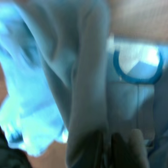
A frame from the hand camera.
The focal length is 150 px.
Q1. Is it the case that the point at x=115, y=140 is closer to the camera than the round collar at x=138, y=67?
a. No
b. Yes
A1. b.

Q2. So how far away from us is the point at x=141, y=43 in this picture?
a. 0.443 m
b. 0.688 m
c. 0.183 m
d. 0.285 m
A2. c.

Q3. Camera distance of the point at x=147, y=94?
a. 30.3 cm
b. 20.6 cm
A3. b.

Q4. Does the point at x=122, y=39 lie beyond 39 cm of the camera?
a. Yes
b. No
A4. b.

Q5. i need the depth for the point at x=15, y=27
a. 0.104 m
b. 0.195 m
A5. b.

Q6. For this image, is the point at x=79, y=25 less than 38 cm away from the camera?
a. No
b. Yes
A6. b.

